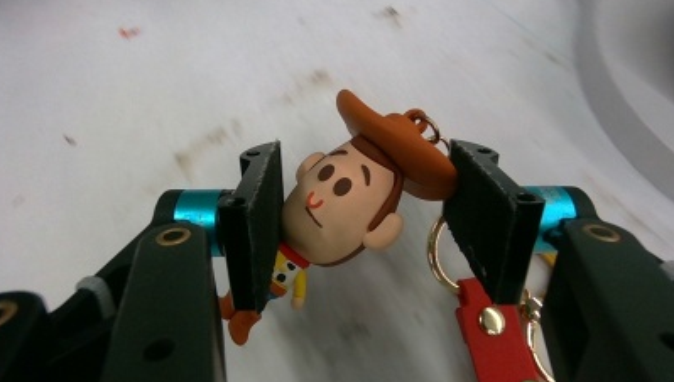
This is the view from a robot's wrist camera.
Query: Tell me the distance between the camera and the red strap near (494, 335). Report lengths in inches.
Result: The depth is 4.3 in.
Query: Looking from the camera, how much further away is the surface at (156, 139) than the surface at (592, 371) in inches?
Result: That's about 4.0 in.
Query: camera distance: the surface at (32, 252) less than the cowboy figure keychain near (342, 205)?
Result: No.
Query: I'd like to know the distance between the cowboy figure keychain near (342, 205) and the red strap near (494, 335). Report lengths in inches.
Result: About 2.5 in.
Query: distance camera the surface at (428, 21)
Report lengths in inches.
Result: Close to 6.8 in.
